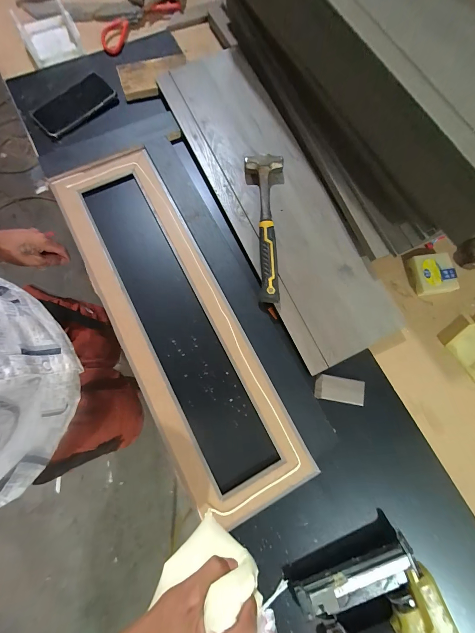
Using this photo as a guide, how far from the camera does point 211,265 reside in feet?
1.55

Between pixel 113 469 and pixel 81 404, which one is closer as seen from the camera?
pixel 81 404

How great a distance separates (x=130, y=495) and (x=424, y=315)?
4.213 feet

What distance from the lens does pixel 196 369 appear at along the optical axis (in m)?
0.44

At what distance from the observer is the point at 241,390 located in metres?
0.44

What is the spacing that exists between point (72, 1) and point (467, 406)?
46.05 inches

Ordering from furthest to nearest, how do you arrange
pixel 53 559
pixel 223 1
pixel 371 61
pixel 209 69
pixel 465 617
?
pixel 53 559, pixel 223 1, pixel 209 69, pixel 465 617, pixel 371 61

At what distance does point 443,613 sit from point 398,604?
5.3 centimetres

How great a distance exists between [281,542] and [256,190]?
0.59 metres

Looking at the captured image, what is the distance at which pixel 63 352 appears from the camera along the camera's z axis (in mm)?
379

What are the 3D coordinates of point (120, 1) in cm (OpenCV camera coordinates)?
(-25.8, -69.5, 57.1)

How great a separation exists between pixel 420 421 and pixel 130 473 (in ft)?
3.81

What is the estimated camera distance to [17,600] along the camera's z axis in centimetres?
103.2

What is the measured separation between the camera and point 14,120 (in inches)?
52.86

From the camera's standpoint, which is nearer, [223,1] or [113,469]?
[223,1]

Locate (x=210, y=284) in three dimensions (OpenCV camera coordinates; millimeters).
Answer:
(-49, -58, 466)

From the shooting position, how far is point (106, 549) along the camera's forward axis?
1.09m

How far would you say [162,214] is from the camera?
0.49 metres

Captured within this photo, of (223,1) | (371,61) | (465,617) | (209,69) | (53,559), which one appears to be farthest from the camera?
(53,559)

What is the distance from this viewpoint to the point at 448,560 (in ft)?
1.30

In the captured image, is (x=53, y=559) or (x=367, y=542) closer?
(x=367, y=542)

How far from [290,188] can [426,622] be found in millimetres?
687

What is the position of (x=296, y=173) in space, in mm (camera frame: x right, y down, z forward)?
(114, -275, 499)
